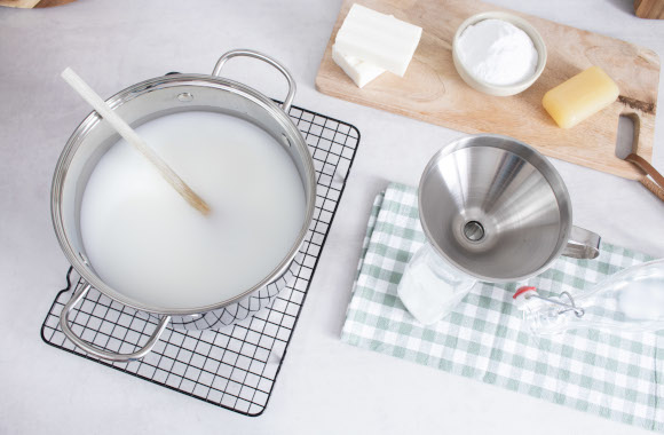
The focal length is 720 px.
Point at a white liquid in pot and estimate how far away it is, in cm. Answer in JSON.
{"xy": [179, 231], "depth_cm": 71.0}
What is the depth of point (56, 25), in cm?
89.1
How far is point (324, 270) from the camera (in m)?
0.81
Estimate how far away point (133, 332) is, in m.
0.77
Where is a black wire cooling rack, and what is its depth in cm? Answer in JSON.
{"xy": [236, 345], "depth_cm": 77.5}
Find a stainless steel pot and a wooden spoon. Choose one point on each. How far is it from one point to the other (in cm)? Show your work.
Stainless steel pot: pixel (151, 109), depth: about 73.0 cm
Wooden spoon: pixel (134, 140), depth: about 65.8 cm
Offset in the image plane: about 3.9 cm
Depth offset = 73.0 - 65.8 = 7.2 cm
Distance = sqrt(offset in the image plane^2 + depth offset^2) = sqrt(3.9^2 + 7.2^2) = 8.2 cm
